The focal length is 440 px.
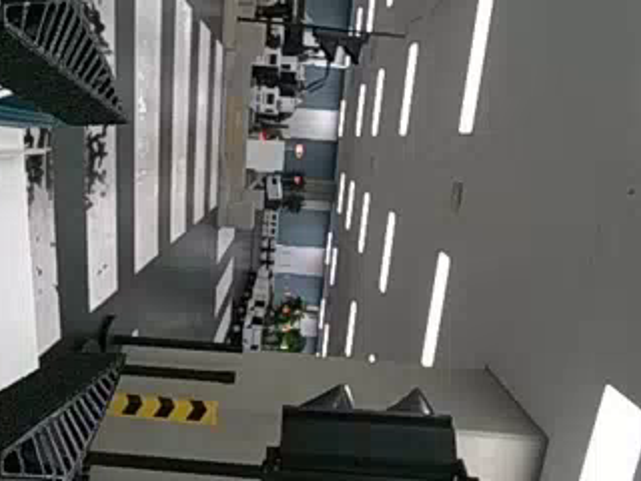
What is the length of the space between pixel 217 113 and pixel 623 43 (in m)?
4.750

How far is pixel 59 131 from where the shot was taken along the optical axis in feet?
6.462

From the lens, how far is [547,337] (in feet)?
8.656

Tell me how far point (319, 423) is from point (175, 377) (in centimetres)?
101.1

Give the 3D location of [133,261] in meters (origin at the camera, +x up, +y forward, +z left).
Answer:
(-0.156, 3.101, 1.389)

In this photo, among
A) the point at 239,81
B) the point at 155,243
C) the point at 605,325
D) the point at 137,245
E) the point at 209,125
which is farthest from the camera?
the point at 239,81

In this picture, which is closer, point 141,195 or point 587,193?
point 587,193

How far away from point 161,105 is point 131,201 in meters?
0.972

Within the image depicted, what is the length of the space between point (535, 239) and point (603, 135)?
759 millimetres

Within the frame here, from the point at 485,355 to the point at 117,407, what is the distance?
2604 mm

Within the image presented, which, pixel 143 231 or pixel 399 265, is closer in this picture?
pixel 143 231

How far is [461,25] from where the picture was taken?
174.78 inches

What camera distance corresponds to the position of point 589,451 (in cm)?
221.8

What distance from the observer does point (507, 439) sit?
8.362 ft

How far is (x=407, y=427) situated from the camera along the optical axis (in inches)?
71.45

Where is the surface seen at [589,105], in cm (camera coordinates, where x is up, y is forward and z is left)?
(72.6, 243.7, -143.1)

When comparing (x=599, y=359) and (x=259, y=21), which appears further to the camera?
(x=259, y=21)

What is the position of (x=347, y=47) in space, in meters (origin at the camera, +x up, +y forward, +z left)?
(2.720, 6.123, -0.363)

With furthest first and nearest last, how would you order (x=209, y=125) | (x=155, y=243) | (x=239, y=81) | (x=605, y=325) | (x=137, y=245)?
(x=239, y=81), (x=209, y=125), (x=155, y=243), (x=137, y=245), (x=605, y=325)

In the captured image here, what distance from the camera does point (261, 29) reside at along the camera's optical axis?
629.5 centimetres

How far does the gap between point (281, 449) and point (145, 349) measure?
1770mm

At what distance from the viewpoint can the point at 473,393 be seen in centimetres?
296.5

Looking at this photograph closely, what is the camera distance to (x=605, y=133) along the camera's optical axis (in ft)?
7.570
